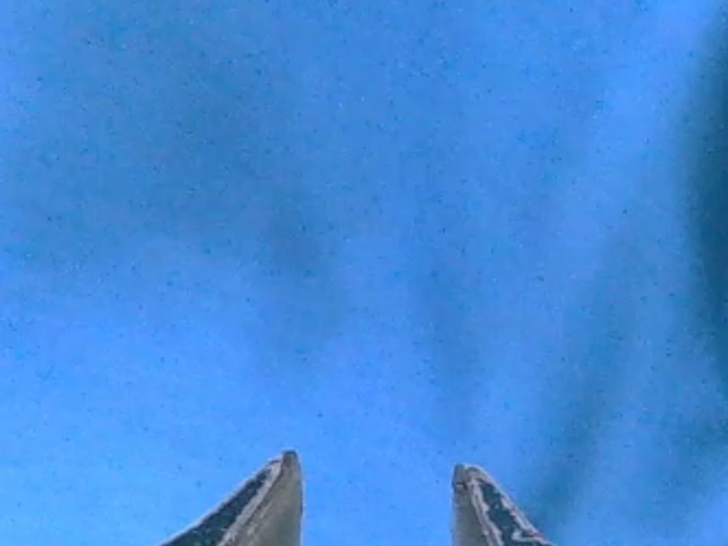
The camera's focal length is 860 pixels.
Q: Relative to the hand, does the blue cloth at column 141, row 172 fall on the left or right?
A: Left, that's it.
Q: How far is the blue cloth in front of your fingers, counting only the gripper's forward direction?
A: I'd say 72 millimeters.
